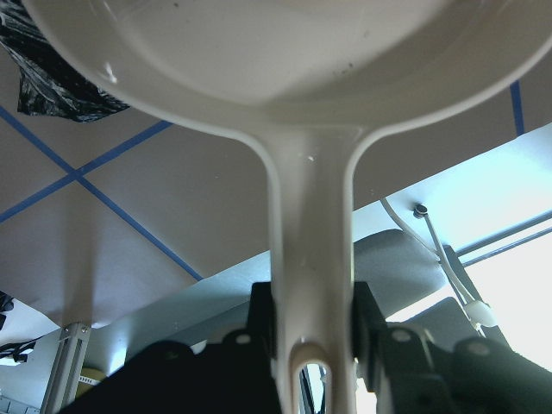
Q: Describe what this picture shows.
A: A black gripper holds a smooth, pale object by its handle above a tiled floor, with a black plastic bag at the upper left and a white cord at the right.
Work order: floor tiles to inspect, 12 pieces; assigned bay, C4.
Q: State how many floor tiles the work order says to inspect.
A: The work order says to inspect 12 pieces.
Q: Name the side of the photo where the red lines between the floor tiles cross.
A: The lines between the tiles are blue, not red, and they cross on the left side.
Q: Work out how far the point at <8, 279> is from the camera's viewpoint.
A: Around 21.6 inches.
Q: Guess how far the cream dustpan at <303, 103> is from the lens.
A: Around 7.9 inches.
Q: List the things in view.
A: Pale handled object, black gripper, tiled floor, black plastic bag, white cord
